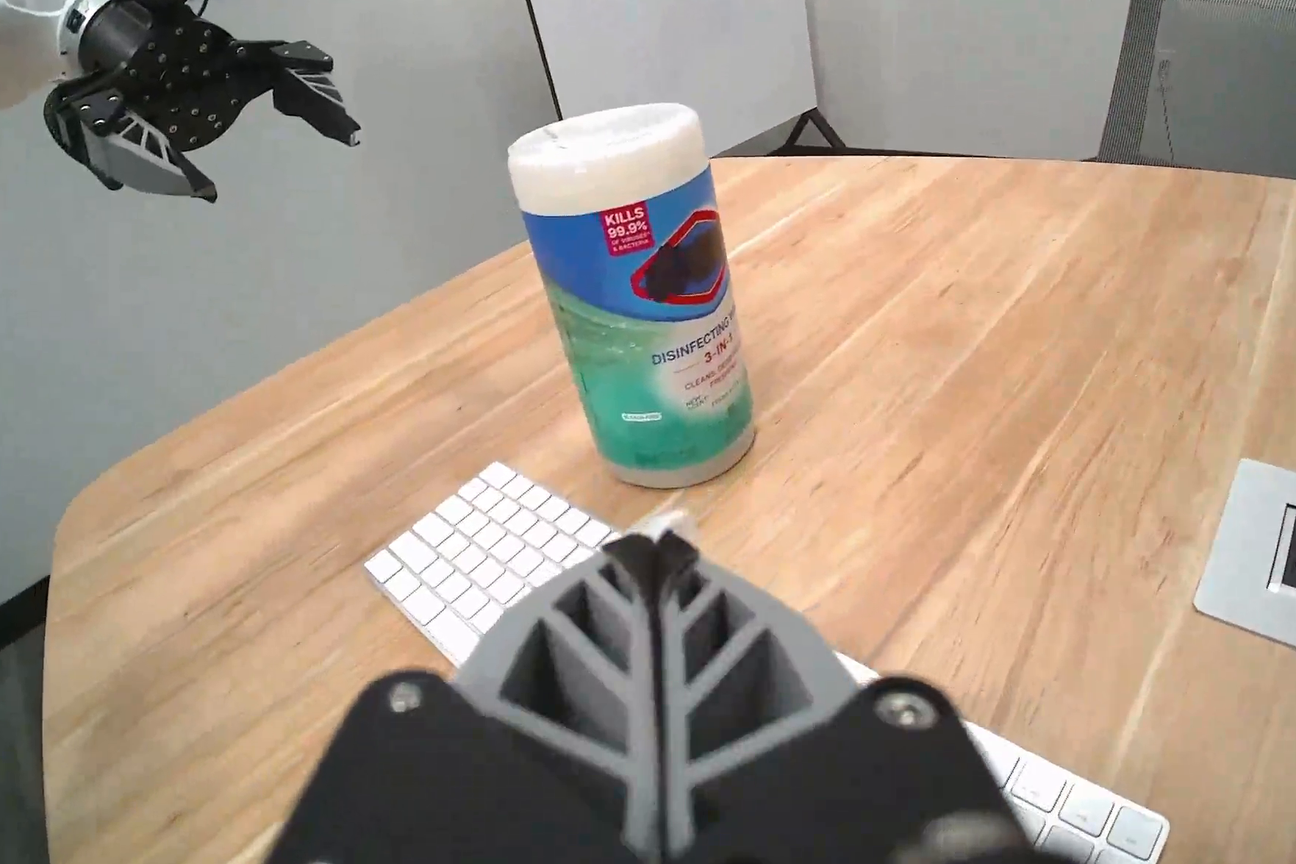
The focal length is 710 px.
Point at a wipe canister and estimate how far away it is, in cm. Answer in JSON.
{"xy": [611, 190], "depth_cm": 34.5}
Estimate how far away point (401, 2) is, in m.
1.881
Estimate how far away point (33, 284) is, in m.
1.455
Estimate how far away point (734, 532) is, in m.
0.403
